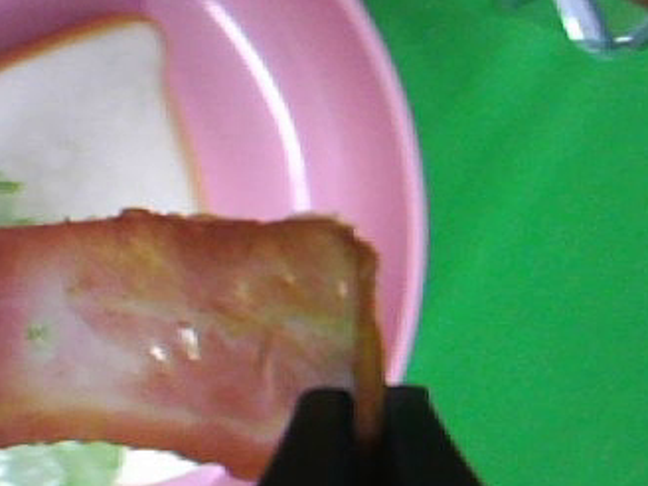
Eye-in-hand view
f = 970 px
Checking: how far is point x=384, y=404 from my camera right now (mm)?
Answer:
110 mm
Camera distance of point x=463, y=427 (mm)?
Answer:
284 mm
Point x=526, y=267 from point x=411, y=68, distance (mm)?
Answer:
69 mm
